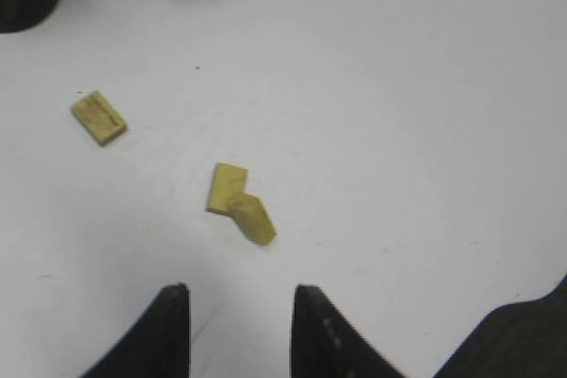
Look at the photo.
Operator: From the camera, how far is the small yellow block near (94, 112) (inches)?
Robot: roughly 13.1 inches
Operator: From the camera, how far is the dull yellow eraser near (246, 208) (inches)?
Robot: roughly 12.3 inches
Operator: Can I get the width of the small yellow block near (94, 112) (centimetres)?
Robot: roughly 2.2 centimetres
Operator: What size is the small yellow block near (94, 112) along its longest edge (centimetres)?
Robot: roughly 3.3 centimetres
